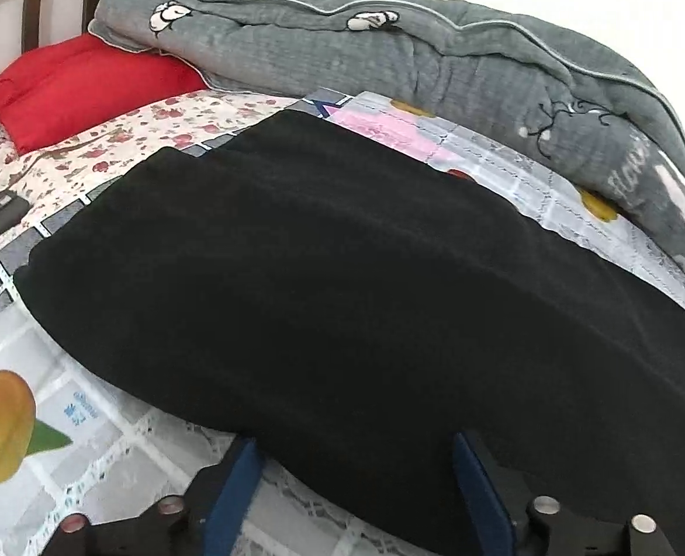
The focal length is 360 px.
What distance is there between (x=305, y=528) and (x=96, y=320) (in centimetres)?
12.1

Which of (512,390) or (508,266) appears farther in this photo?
(508,266)

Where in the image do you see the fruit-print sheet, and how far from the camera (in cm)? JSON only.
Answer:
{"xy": [71, 433], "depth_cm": 9.5}

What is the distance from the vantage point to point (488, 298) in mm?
175

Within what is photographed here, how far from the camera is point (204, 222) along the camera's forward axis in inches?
7.17

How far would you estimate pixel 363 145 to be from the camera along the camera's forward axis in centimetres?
29.9

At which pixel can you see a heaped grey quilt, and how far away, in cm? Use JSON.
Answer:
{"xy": [452, 65], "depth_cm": 39.3}

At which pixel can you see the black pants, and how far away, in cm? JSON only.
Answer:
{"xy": [363, 299], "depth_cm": 16.1}

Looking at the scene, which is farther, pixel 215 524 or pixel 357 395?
pixel 357 395

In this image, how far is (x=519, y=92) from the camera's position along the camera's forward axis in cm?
36.2

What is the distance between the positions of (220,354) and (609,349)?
0.666 ft

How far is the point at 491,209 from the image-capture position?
0.27 m

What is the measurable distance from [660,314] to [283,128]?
372mm

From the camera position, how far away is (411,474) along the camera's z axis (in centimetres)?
10.8

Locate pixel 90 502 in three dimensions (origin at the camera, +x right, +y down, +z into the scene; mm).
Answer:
(-86, 69, 80)

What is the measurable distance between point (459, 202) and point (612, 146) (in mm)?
239

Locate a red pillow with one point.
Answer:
(83,82)

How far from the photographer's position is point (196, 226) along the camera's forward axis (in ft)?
0.59

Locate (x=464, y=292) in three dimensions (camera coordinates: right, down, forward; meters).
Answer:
(0.061, 0.006, 0.175)

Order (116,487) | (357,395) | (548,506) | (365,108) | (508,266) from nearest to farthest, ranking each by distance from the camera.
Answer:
(548,506) → (116,487) → (357,395) → (508,266) → (365,108)

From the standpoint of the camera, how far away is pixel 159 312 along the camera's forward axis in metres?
0.14
